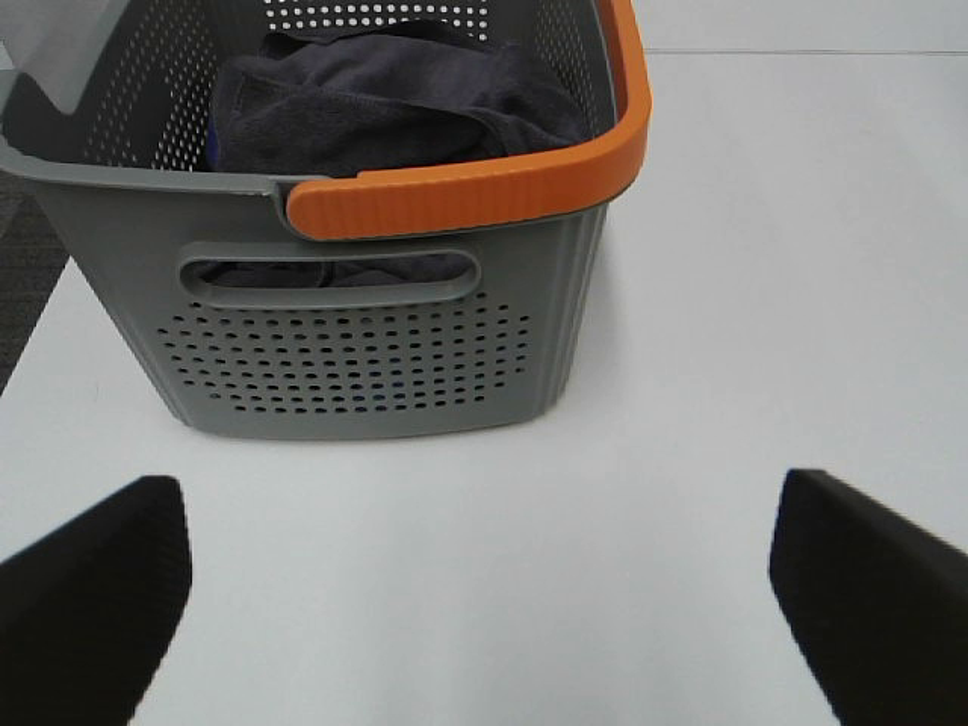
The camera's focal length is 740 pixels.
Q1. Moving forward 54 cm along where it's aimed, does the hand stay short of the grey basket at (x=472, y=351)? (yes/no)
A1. no

